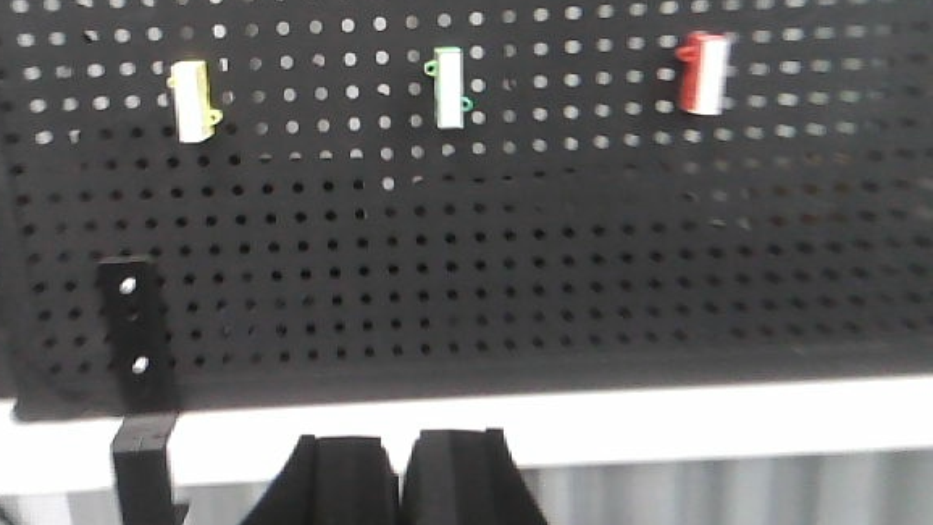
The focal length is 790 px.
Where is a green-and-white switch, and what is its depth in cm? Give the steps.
Location: (452, 88)
Opposite edges: (441, 47), (454, 128)
Size in pixels = sqrt((454 - 441)^2 + (128 - 47)^2) = 82 px
Actual size: about 4.1 cm
Distance from the camera = focal length * actual size / size in pixels = 790 * 4.1 / 82 = 39.5 cm
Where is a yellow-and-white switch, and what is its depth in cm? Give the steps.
Location: (194, 102)
Opposite edges: (189, 59), (202, 141)
Size in pixels = sqrt((202 - 189)^2 + (141 - 59)^2) = 83 px
Actual size: about 3.9 cm
Distance from the camera = focal length * actual size / size in pixels = 790 * 3.9 / 83 = 37.1 cm
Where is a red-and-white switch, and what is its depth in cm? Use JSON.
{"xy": [699, 71], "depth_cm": 39.6}
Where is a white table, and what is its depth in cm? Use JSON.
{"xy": [677, 432], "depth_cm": 44.0}
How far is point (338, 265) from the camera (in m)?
0.433
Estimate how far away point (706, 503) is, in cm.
131.2
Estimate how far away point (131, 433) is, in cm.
43.7
